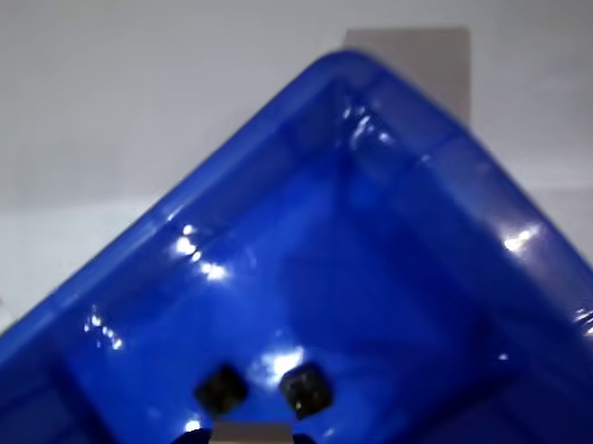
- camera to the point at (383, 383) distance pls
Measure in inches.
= 6.2
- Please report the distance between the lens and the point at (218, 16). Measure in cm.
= 17.6
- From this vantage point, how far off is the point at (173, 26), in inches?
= 7.0
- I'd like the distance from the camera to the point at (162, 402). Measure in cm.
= 17.1
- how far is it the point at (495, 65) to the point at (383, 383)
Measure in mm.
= 132
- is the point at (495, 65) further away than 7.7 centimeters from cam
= Yes.
